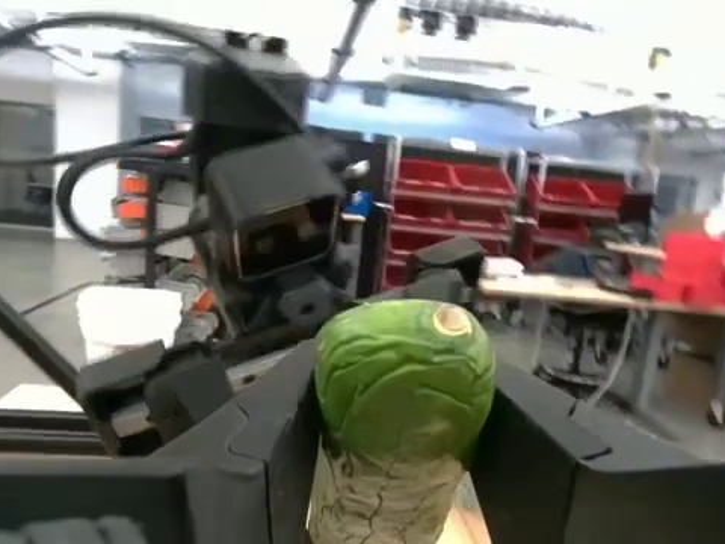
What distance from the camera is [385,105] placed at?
459.9cm

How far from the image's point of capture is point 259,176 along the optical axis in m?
0.187

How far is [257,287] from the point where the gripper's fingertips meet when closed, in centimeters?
11.0

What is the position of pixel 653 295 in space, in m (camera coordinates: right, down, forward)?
(1.536, 0.124, 2.648)

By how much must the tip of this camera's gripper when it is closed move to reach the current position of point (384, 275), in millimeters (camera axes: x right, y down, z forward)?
(183, 15, 4264)

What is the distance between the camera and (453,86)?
461.1 cm

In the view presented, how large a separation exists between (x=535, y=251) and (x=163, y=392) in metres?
4.589

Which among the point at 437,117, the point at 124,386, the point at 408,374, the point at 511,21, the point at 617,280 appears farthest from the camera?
the point at 437,117

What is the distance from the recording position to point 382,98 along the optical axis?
4.583 m

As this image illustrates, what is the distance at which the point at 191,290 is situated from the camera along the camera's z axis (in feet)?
8.497

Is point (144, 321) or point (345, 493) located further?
point (144, 321)

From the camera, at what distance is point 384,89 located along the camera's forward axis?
4.573 metres

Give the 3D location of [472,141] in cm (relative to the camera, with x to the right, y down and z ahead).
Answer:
(102.8, -123.6, 467.1)

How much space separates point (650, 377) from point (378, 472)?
11.297 feet

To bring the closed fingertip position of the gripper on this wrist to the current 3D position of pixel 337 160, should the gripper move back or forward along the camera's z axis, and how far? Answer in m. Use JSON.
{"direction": "forward", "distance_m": 0.087}

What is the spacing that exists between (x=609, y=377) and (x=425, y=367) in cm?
349.0

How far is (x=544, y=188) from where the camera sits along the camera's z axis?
4463 mm

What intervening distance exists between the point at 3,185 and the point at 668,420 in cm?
603.1

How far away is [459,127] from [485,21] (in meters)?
0.905

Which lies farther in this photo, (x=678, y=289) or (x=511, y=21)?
(x=511, y=21)

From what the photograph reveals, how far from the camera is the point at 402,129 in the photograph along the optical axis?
4630 millimetres

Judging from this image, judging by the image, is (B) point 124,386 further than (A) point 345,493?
Yes

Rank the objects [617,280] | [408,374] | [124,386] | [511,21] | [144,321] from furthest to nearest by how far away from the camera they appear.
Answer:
[511,21] > [617,280] > [144,321] > [124,386] > [408,374]

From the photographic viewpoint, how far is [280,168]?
19.0 cm

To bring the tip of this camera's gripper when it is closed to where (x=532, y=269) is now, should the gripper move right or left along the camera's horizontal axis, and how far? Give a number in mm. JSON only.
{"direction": "right", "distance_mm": 1069}

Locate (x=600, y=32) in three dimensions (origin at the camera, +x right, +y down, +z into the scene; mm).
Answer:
(1991, -2011, 4176)

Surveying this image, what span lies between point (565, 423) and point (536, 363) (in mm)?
3622
